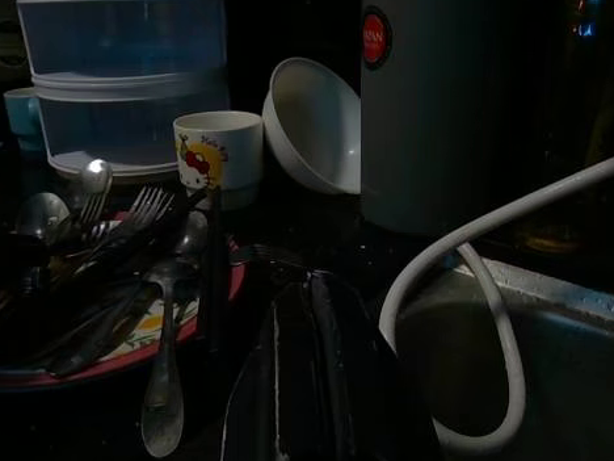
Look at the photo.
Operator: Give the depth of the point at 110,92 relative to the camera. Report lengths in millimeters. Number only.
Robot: 543
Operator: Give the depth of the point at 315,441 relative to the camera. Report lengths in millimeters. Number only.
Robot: 67
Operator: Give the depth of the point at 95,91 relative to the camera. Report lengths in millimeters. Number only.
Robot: 549
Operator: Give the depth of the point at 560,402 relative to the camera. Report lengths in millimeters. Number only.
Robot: 418
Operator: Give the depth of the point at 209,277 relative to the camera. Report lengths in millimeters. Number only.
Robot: 332
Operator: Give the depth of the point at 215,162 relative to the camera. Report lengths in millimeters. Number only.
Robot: 472
